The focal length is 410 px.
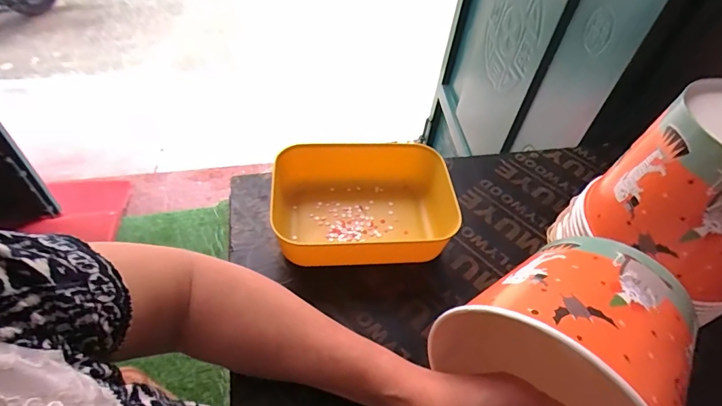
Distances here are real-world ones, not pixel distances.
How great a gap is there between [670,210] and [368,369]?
27.5 cm

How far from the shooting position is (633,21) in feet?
1.753

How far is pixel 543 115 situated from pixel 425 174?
403 mm

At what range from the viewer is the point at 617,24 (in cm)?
58.1

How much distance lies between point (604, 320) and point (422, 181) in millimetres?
276

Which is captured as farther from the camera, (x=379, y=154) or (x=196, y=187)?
(x=196, y=187)

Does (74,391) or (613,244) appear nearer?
(74,391)

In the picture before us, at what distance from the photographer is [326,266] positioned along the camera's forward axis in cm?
42.6

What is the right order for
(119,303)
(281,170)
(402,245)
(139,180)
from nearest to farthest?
1. (119,303)
2. (402,245)
3. (281,170)
4. (139,180)

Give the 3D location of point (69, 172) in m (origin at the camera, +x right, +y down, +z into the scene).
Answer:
(-1.356, -0.144, 1.911)

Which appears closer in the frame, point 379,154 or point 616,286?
point 616,286

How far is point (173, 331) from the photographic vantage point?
323 millimetres

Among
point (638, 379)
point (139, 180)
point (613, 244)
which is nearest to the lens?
point (638, 379)

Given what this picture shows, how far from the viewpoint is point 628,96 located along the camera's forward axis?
0.560m

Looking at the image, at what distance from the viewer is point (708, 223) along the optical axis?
320 mm

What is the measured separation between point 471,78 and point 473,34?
12.6cm

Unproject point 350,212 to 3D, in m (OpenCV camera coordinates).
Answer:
(-0.012, 0.012, 0.482)

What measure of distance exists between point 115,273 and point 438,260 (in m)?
0.300

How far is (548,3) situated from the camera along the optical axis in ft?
2.424

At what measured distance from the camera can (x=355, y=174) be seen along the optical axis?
0.498m

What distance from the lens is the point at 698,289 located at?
354 mm

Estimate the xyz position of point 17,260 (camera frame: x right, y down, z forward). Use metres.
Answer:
(-0.182, 0.030, 0.217)

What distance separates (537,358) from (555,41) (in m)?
0.621
